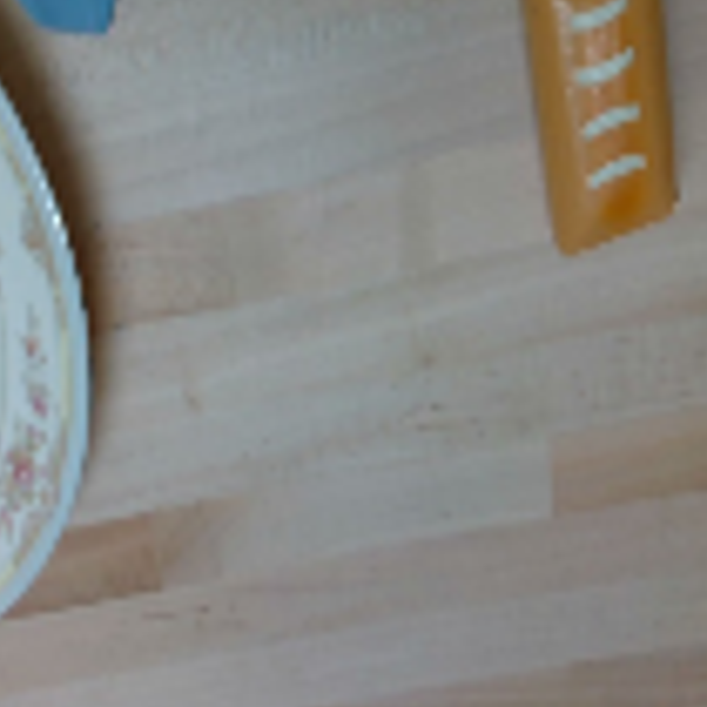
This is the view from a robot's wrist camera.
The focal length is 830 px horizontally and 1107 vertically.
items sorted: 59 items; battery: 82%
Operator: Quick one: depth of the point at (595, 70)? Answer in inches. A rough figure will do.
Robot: Relative to the camera, the point at (595, 70) sits at a depth of 12 in.
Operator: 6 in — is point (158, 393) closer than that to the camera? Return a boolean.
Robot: false
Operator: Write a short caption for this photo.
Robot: Items around a wooden tabletop
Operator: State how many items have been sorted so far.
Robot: 59 items
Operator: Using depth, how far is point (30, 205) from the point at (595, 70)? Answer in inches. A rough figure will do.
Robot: The 3D distance between point (30, 205) and the point at (595, 70) comes to 9 in.
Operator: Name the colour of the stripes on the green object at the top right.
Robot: The object is orange, not green; its stripes are whitish.
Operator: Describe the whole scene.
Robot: A pale wooden surface made of joined strips fills most of the view. The rim of a white dish with a floral pattern shows at the left, and an orange object with pale stripes comes in from the top right. A small bit of something blue is visible at the top left.
